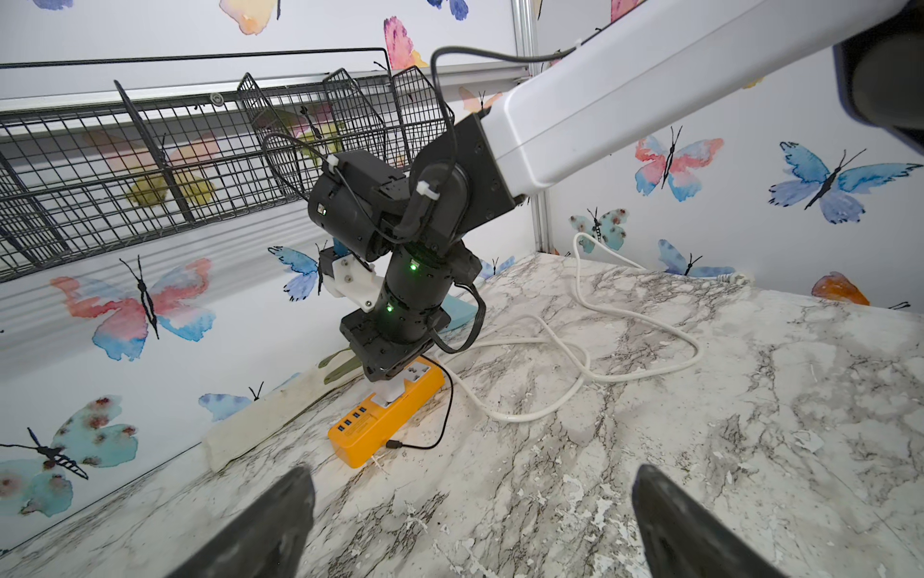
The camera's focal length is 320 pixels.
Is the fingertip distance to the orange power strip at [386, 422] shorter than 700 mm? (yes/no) Yes
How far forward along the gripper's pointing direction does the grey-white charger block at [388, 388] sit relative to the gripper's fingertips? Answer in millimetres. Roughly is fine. 259 mm
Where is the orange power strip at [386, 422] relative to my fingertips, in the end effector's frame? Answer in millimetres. Left: 96 mm, down: 216 mm, forward: 220 mm
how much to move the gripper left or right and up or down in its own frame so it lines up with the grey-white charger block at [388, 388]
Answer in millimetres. Left: 100 mm, down: 202 mm
